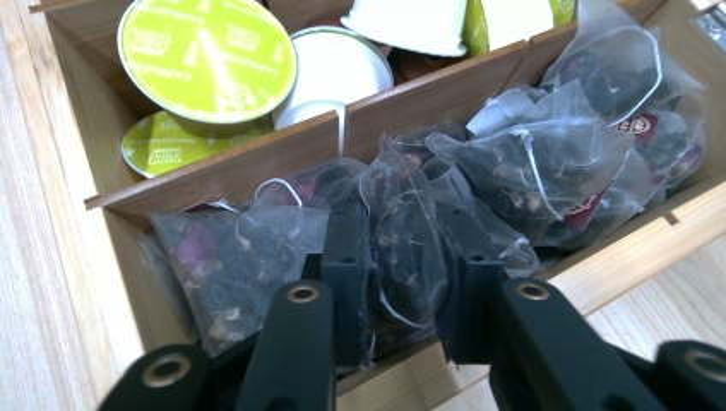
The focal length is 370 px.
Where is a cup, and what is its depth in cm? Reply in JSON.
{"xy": [415, 24], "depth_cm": 13.3}
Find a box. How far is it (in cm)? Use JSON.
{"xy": [444, 96], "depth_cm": 12.2}
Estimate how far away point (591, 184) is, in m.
0.11
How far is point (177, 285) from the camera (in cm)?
10.6
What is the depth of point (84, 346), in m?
0.08
